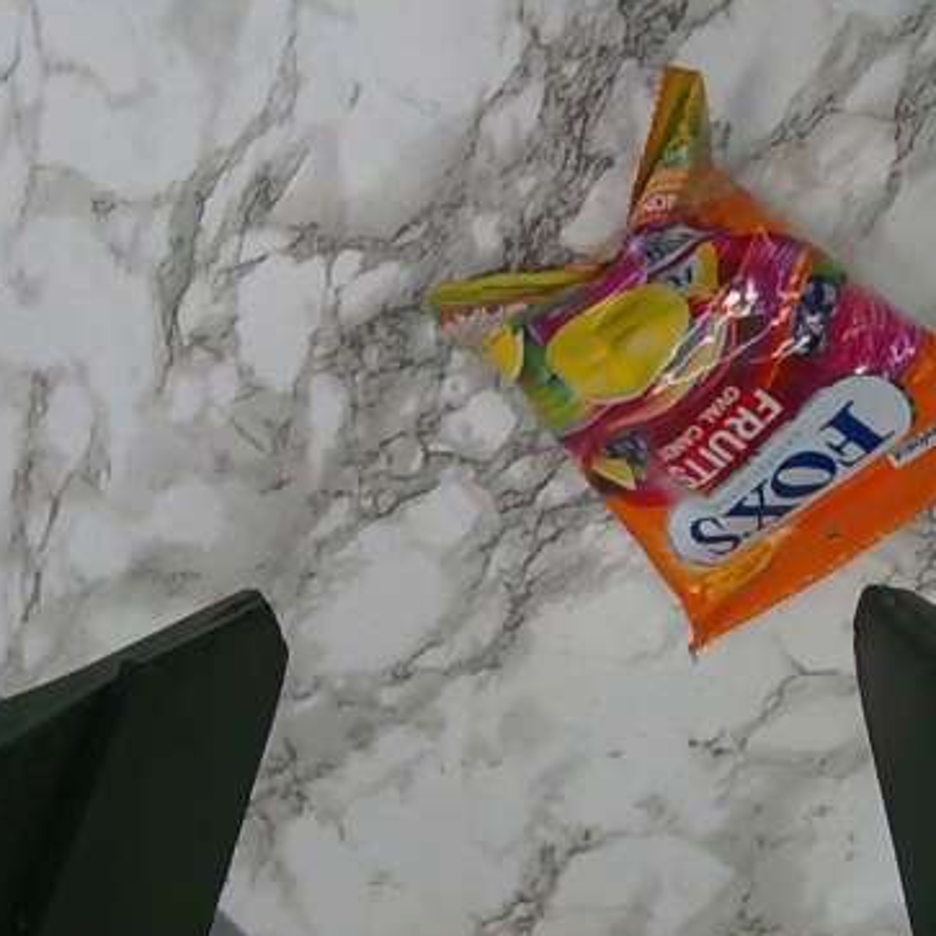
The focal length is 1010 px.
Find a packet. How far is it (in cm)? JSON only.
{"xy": [764, 419], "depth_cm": 30.9}
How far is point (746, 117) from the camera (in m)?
0.330
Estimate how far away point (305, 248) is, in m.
0.393
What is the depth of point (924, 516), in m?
0.341
